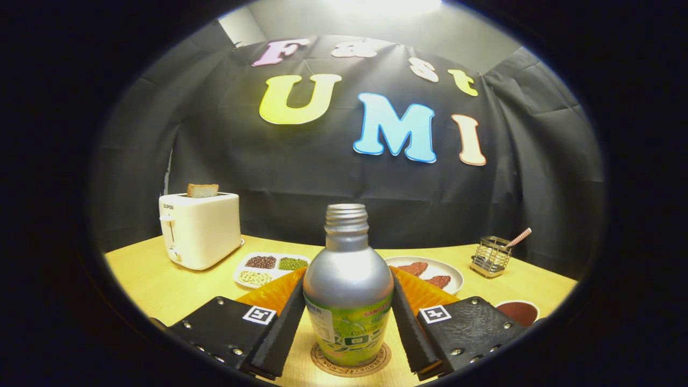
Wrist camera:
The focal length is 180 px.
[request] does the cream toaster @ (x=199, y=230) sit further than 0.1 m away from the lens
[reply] Yes.
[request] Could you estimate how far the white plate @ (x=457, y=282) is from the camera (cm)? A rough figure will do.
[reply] 26
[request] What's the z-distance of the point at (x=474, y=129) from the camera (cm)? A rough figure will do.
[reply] 63
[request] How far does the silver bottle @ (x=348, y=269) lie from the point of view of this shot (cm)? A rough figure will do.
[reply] 10
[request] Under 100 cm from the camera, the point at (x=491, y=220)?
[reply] Yes.
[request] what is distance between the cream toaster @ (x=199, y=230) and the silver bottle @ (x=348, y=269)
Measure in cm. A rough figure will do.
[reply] 29
